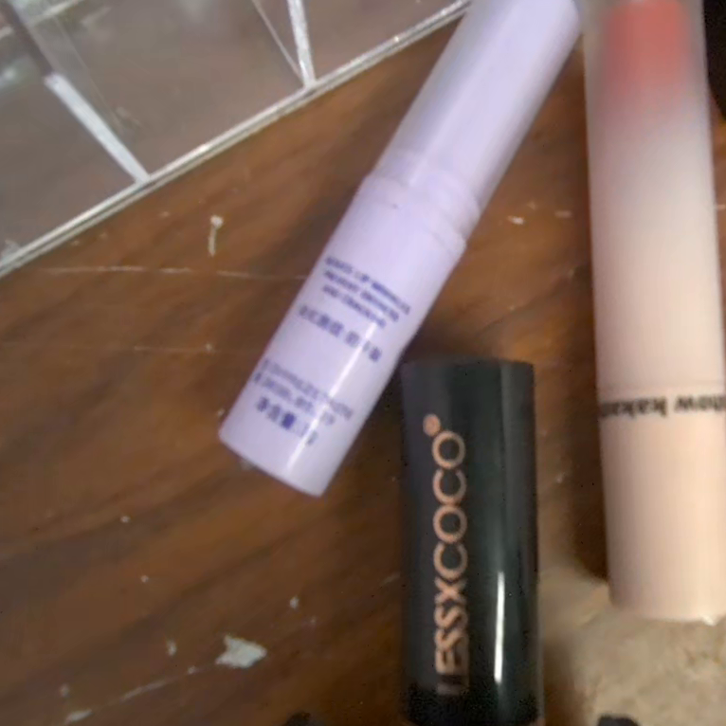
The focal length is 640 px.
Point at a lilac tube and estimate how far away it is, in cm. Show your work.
Pixel: (323, 372)
Endpoints: (361, 186), (464, 246)
Apparent size = √((464 − 361)² + (246 − 186)²) = 119 px
Real size ≈ 1.7 cm
Distance from the camera = focal length × real size ÷ apparent size = 640 × 1.7 ÷ 119 = 9.1 cm
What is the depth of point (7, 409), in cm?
9.7
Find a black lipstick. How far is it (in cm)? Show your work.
Pixel: (468, 399)
Endpoints: (405, 623), (537, 622)
Apparent size = √((537 − 405)² + (623 − 622)²) = 132 px
Real size ≈ 1.8 cm
Distance from the camera = focal length × real size ÷ apparent size = 640 × 1.8 ÷ 132 = 8.7 cm
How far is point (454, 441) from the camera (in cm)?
8.9
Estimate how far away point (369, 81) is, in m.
0.11
